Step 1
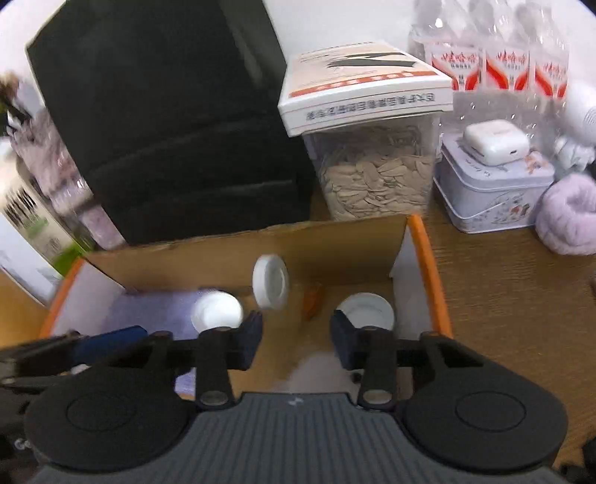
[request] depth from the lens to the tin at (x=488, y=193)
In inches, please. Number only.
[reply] 7.3
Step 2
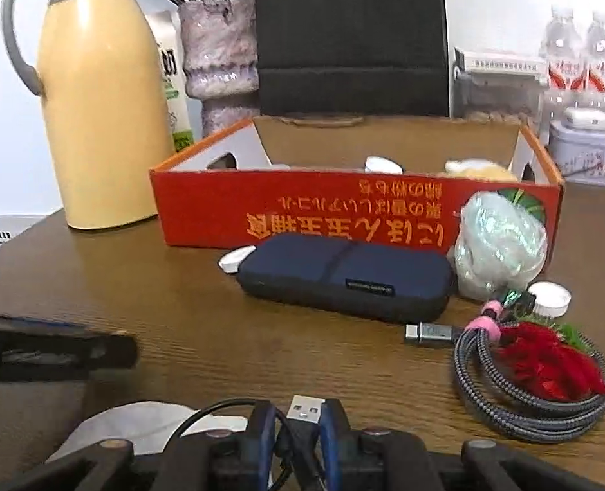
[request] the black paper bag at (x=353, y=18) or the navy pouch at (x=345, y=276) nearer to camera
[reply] navy pouch
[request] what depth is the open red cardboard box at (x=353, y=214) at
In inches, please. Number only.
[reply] 13.9
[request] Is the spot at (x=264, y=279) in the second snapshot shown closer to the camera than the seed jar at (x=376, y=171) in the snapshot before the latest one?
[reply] no
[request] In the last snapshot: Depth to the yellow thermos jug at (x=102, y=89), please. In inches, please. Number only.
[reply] 16.7
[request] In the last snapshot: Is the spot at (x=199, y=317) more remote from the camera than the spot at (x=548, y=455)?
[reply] yes
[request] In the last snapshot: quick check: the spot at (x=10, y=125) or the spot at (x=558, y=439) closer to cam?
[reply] spot at (x=558, y=439)
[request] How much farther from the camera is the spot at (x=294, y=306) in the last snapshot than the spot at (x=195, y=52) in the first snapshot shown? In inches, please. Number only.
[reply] 6.4
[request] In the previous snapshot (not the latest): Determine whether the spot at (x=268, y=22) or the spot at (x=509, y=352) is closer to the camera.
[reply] spot at (x=509, y=352)
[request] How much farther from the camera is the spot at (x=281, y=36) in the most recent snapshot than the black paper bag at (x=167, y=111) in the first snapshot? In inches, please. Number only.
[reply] 16.2
